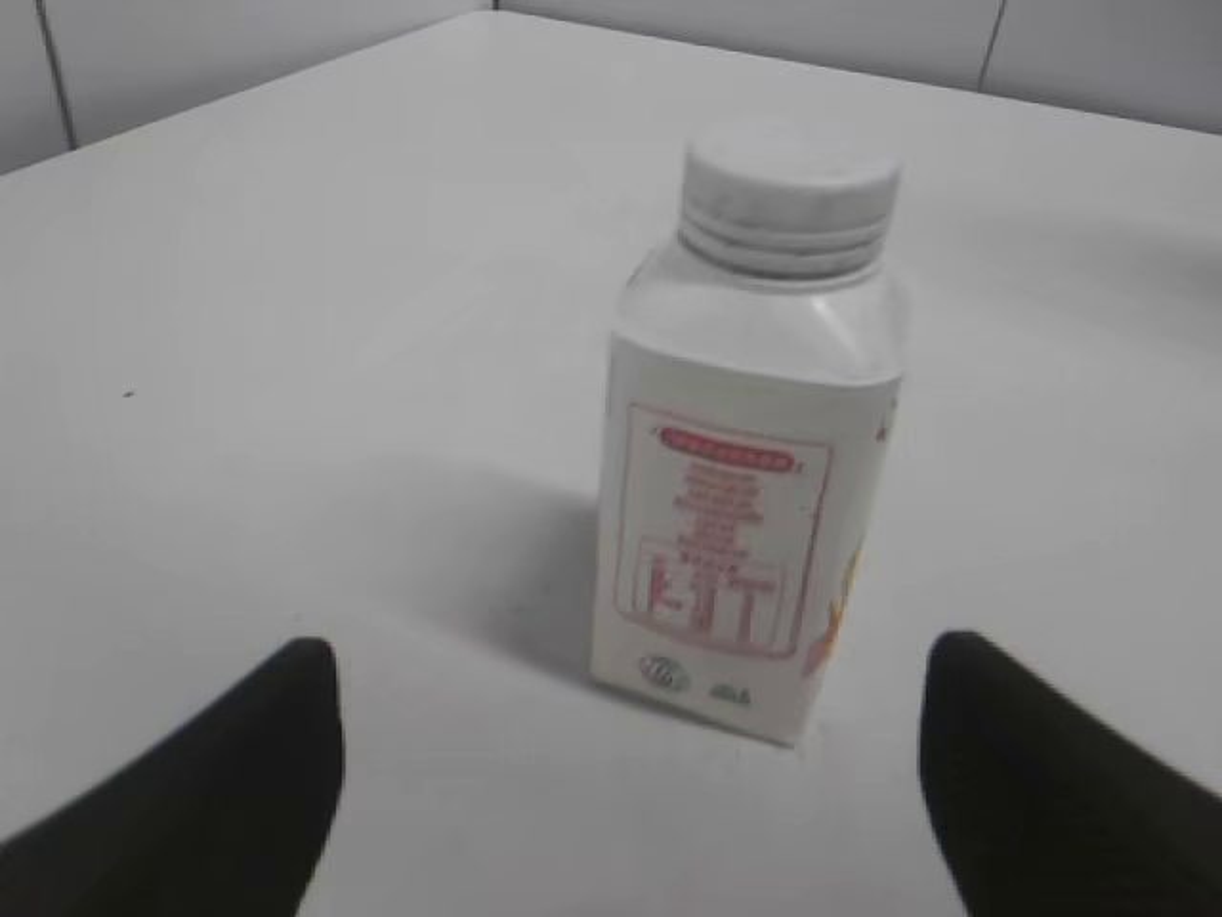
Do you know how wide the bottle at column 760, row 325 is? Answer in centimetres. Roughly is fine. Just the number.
5
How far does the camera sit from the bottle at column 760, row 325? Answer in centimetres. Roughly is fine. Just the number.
17
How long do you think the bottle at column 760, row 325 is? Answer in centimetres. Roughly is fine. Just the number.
13
